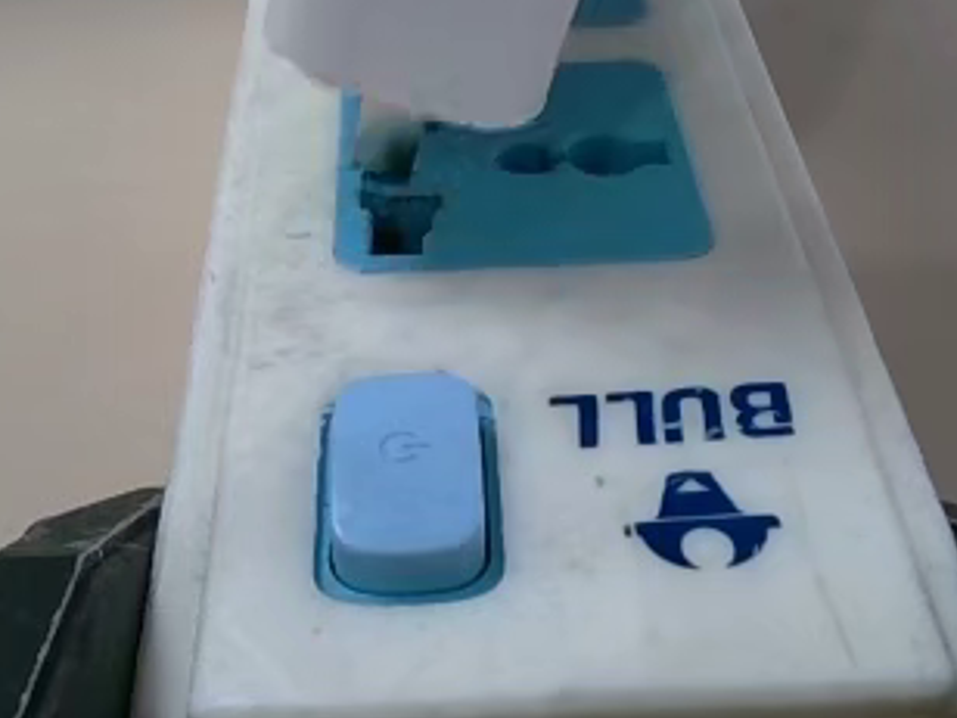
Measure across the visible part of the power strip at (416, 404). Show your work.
Real size ≈ 5.5 cm
Endpoints: (168, 492), (836, 257)
Apparent size = √((836 - 168)² + (492 - 257)²) = 708 px
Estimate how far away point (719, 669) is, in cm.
7.4
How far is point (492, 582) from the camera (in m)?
0.079
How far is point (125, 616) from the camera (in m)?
0.078
